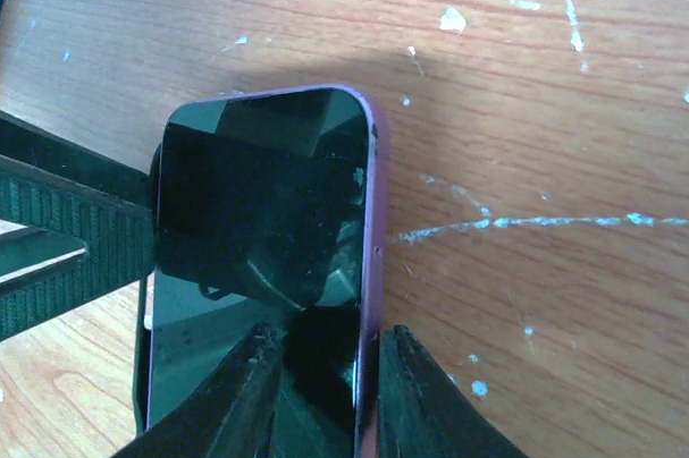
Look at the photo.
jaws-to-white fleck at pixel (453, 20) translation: 1.1 inches right / 2.4 inches up / 1.8 inches forward
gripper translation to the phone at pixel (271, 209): 0.6 inches left / 0.8 inches up / 0.8 inches forward
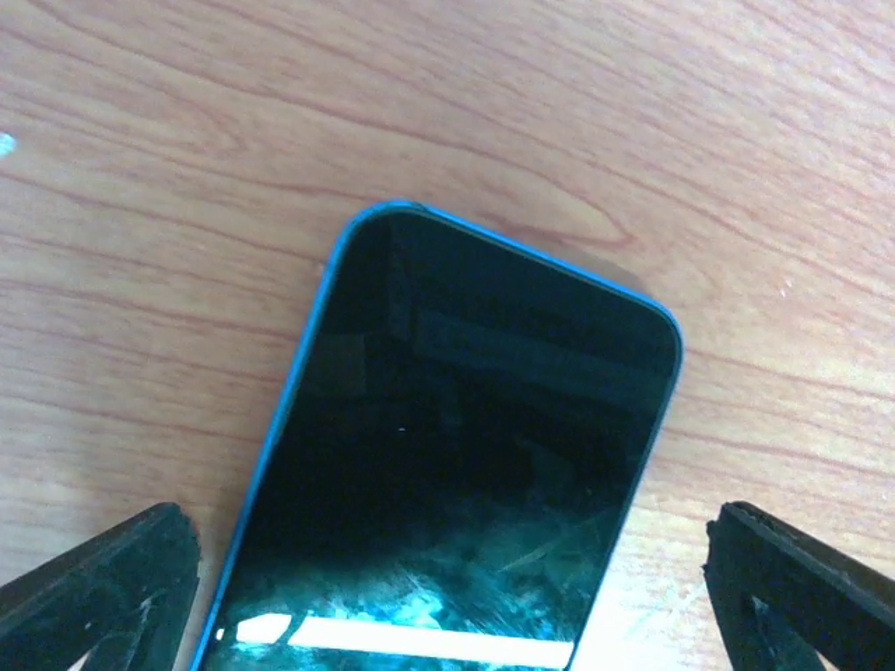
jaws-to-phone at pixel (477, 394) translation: 0.2 inches right / 0.8 inches up / 0.6 inches forward
